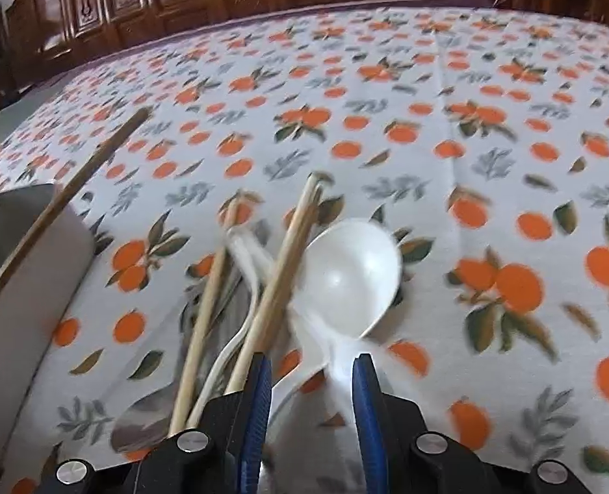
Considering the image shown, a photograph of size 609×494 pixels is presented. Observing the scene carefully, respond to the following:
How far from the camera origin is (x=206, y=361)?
0.17 metres

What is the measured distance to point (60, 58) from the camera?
142.0 centimetres

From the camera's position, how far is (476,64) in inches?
13.41

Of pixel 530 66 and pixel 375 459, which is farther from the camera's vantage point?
pixel 530 66

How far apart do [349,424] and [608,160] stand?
9.63 inches

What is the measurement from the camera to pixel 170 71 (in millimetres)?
507

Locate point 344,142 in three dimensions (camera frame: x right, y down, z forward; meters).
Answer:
(0.028, -0.074, 0.276)

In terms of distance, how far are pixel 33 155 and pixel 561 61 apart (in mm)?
648

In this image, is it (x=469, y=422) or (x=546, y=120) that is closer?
(x=469, y=422)

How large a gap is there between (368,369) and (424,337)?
5.8 cm

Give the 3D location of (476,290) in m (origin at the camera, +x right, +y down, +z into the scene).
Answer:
(0.079, 0.019, 0.172)

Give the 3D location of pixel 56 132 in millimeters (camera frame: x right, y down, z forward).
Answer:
(-347, -166, 469)

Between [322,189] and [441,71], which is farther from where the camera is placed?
[441,71]

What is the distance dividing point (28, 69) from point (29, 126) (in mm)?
1467

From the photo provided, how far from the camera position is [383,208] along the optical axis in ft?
0.73

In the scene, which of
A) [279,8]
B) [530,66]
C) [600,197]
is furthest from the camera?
[279,8]

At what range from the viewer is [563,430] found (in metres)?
0.12

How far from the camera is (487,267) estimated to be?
0.18 metres

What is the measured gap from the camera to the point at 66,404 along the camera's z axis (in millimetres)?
171

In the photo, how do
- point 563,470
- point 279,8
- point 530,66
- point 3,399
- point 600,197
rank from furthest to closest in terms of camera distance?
point 279,8 > point 530,66 > point 600,197 > point 3,399 > point 563,470

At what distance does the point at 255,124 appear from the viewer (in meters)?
0.32

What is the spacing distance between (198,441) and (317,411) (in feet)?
0.27

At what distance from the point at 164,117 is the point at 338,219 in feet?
0.86
